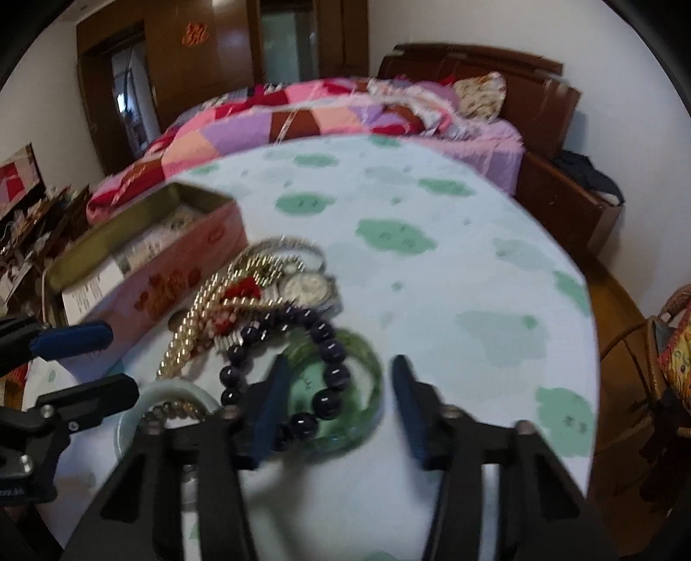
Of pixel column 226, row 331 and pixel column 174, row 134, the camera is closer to pixel column 226, row 331.
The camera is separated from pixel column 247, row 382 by 14.1 cm.
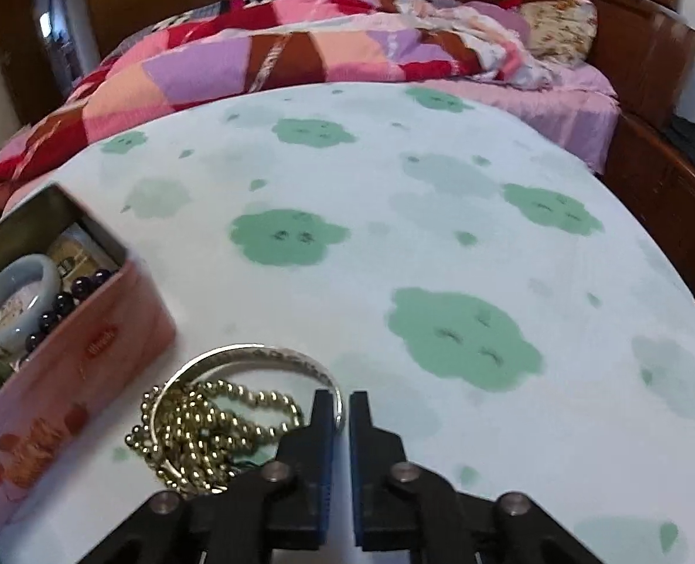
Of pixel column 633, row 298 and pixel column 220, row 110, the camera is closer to pixel column 633, row 298.
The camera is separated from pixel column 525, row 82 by 85.6 cm.
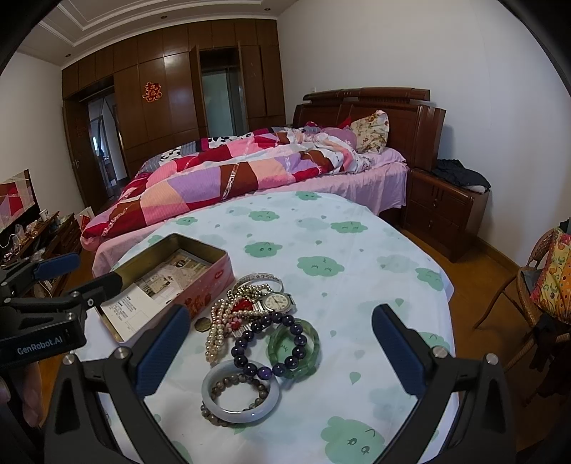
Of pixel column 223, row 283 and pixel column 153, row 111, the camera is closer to pixel column 223, row 283.
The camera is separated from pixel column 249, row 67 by 251.2 cm.
